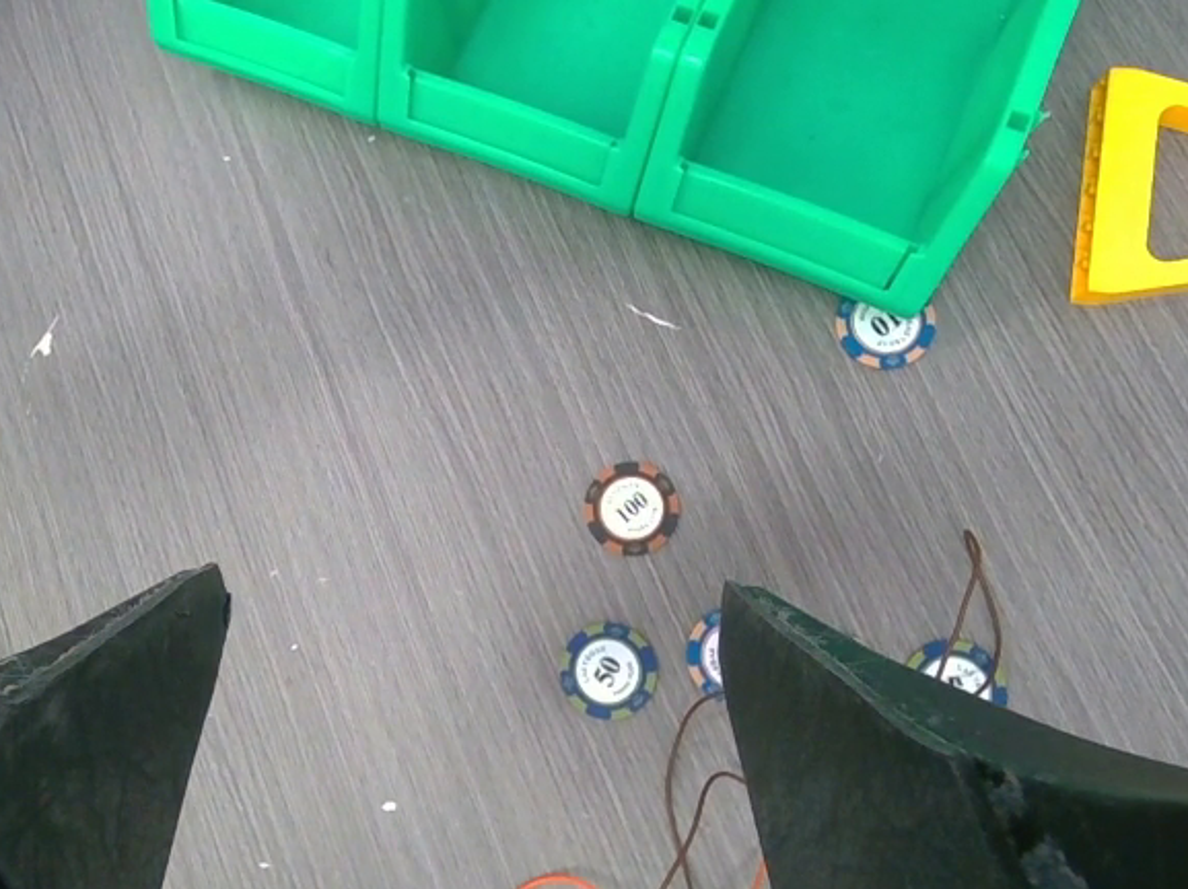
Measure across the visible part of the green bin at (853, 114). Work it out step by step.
True size ≈ 12.2 cm
Edge pixels: (681, 55), (1015, 166)
Apparent size = √((1015 − 681)² + (166 − 55)²) = 352 px
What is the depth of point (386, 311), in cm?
41.2
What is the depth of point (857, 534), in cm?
36.7
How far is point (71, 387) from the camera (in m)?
0.432
